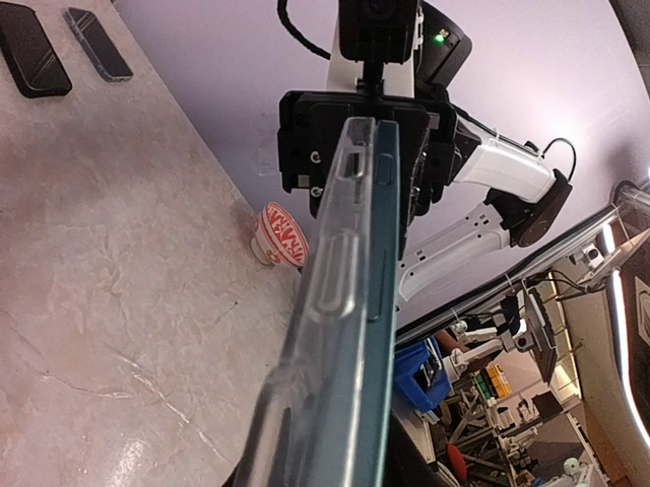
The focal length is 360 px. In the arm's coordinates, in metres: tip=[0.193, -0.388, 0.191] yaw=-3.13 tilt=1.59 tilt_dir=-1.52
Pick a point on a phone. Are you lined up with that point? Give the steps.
Phone: pixel (37, 70)
Spot straight below the gripper: below the picture
Gap right in the picture ≈ -0.292 m
Gap up in the picture ≈ 0.241 m
Picture right, in the arm's axes = (cos(yaw), sin(yaw)) = (cos(-3.13), sin(-3.13)) = (-1.000, -0.012)
Picture up, in the arm's axes = (-sin(yaw), cos(yaw)) = (0.012, -1.000)
Move = gap right × picture right + gap up × picture up = -0.292 × (-1.000, -0.012) + 0.241 × (0.012, -1.000) = (0.295, -0.237) m
Goal = tip + move = (0.193, -0.388) + (0.295, -0.237) = (0.488, -0.625) m
Length of the move = √(0.295² + (-0.237)²) = 0.378 m
Lined up (within 0.02 m)? 0.378 ≥ 0.02, so no
